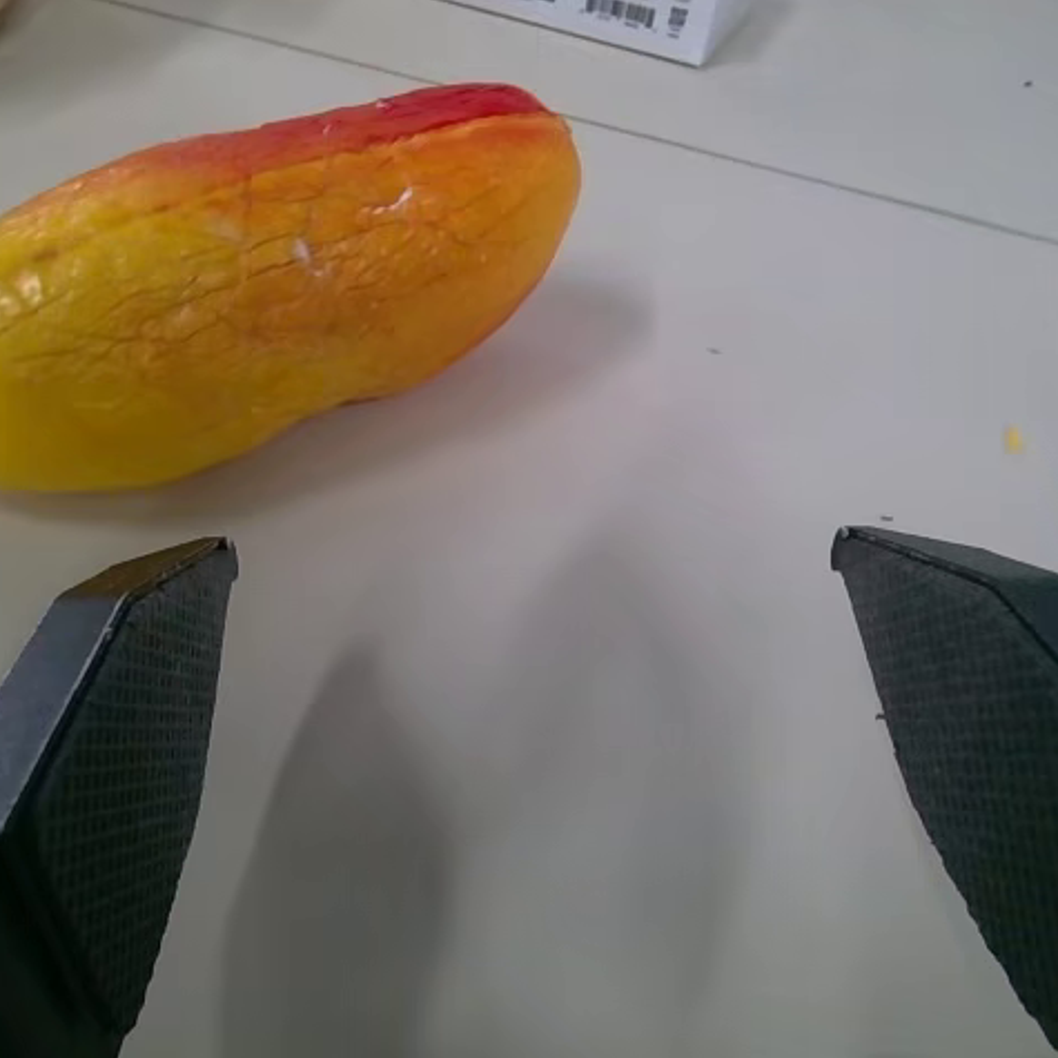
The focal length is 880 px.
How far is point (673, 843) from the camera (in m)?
0.112
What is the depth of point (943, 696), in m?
0.081
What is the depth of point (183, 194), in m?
0.118
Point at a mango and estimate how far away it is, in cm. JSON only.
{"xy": [232, 283], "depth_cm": 11.8}
